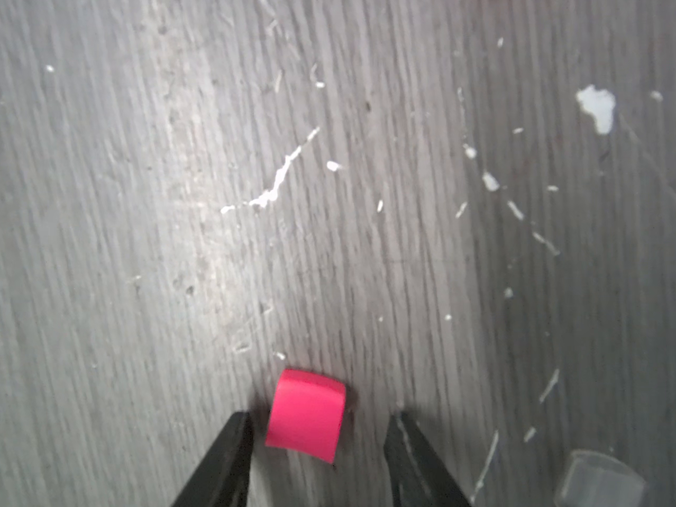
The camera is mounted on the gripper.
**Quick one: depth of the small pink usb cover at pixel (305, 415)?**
Depth: 8.9 centimetres.

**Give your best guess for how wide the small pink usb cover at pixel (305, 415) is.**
1.8 centimetres

